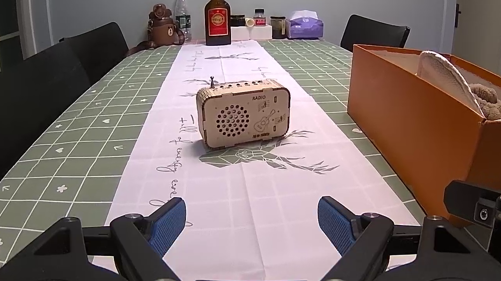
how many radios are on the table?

one

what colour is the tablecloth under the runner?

green with white lines

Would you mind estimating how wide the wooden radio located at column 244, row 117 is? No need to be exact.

8 cm

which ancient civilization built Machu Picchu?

the Inca

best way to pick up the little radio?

grip the body gently, avoid the antenna

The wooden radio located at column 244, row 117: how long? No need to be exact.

I'd put the wooden radio located at column 244, row 117 at 12 cm.

